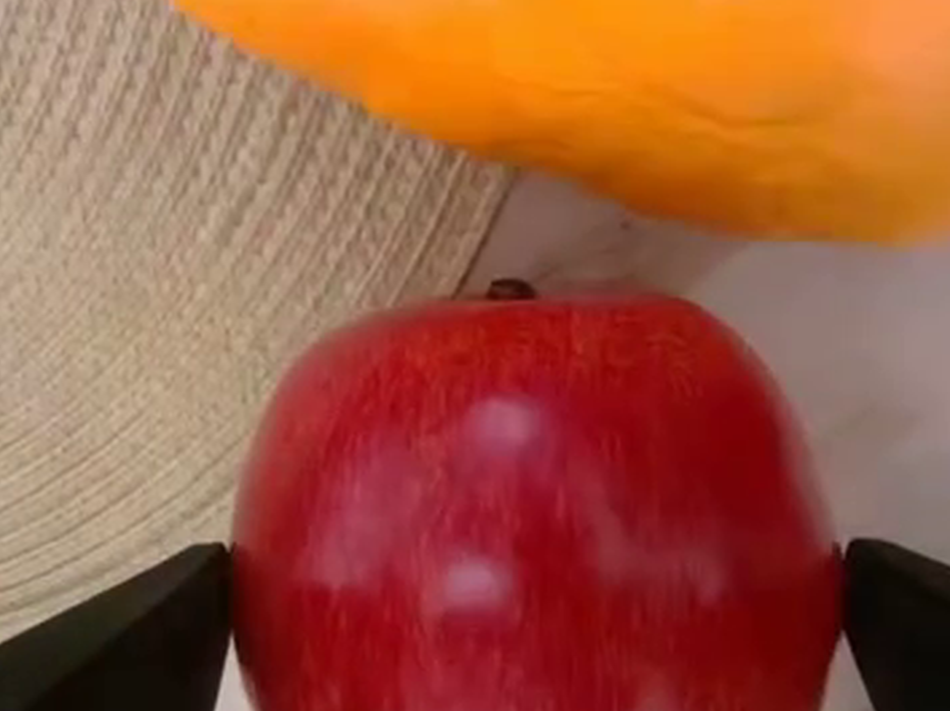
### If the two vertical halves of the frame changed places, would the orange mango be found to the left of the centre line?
yes

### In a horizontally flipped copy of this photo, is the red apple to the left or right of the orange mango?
right

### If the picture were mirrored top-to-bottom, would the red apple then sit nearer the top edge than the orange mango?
yes

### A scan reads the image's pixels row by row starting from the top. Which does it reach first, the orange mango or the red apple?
the orange mango

